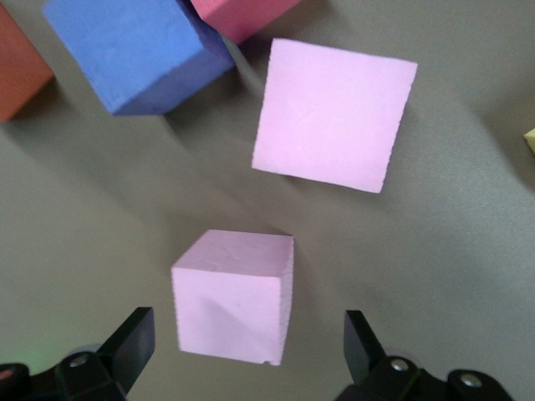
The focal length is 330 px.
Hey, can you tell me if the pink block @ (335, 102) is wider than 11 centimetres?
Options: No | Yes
No
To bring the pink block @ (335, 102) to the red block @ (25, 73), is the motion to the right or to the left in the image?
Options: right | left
left
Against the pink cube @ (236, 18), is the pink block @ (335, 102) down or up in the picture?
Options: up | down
down
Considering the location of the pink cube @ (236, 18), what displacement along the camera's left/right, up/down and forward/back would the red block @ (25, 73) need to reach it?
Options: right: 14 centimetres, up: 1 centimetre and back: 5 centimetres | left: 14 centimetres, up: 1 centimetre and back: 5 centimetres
right: 14 centimetres, up: 1 centimetre and back: 5 centimetres
